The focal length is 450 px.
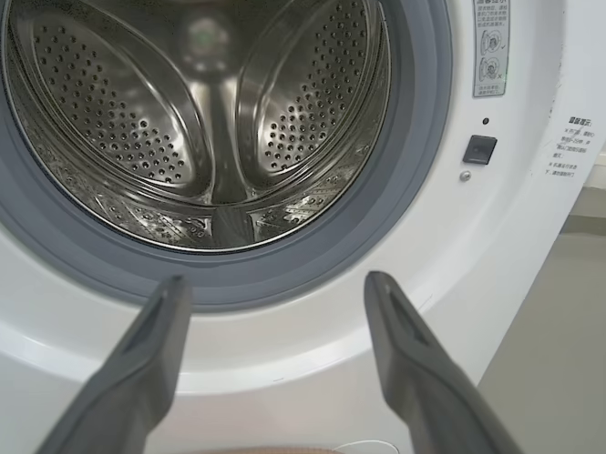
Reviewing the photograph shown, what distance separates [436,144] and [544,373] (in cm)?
71.3

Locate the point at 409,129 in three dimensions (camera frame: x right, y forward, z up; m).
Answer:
(0.080, 0.328, 0.071)

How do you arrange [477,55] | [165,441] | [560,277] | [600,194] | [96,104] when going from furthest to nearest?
[600,194] > [560,277] > [96,104] > [165,441] > [477,55]

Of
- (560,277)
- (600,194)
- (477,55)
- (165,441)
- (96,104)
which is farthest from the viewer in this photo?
(600,194)

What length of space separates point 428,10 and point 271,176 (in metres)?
0.46

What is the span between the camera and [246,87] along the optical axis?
64.6cm

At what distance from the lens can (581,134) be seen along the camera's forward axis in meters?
0.34

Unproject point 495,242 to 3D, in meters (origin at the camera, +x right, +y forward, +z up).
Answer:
(0.163, 0.373, -0.014)

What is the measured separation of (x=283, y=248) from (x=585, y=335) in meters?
0.90

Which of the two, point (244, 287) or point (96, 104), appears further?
point (96, 104)

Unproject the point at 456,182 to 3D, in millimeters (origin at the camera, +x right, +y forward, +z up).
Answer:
(125, 359, 35)

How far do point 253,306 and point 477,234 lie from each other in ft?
0.66

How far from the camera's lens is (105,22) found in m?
0.57

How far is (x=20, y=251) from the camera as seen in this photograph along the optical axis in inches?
12.63

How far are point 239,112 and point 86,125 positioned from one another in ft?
0.73

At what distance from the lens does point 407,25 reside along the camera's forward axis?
292mm

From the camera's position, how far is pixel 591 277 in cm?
120.9

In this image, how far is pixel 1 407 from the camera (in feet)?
1.20

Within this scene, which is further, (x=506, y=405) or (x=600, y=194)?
(x=600, y=194)

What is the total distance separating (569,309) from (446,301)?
2.767 ft

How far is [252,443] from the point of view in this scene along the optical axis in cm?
44.7

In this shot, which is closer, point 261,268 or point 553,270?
point 261,268

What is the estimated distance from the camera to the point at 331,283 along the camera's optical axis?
1.278 ft
